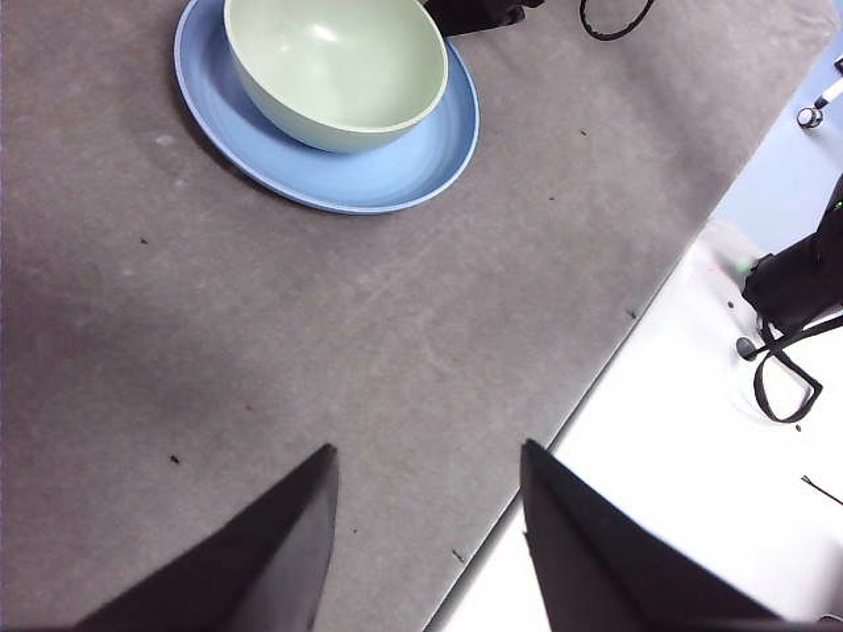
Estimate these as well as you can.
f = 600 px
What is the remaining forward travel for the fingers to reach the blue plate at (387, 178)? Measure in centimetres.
30.8
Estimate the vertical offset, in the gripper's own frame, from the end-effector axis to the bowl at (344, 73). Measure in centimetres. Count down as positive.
-8.4
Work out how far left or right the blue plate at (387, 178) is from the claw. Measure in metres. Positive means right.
-0.031
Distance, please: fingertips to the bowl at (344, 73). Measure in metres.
0.371
